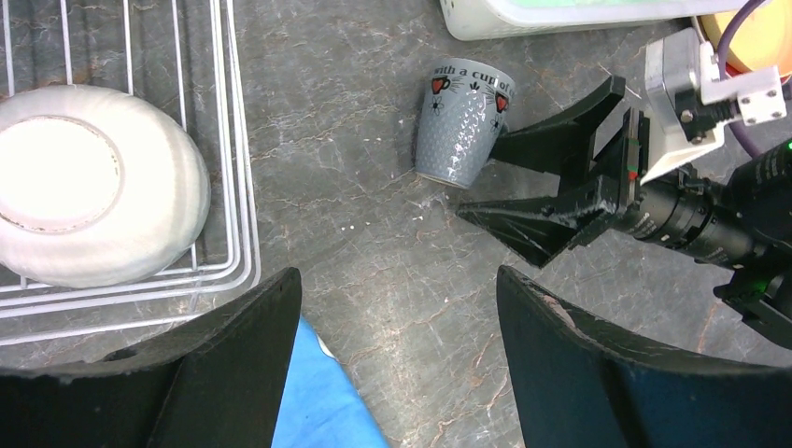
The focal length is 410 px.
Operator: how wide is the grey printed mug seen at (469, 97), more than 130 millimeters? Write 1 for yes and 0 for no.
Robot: 0
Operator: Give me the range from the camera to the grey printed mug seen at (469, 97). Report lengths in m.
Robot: 0.296 meters.
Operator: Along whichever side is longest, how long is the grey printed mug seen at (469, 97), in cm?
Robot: 9.3 centimeters.
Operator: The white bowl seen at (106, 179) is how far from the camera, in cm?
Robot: 19.0 centimeters.
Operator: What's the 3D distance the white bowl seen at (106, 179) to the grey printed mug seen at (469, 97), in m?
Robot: 0.229 meters.
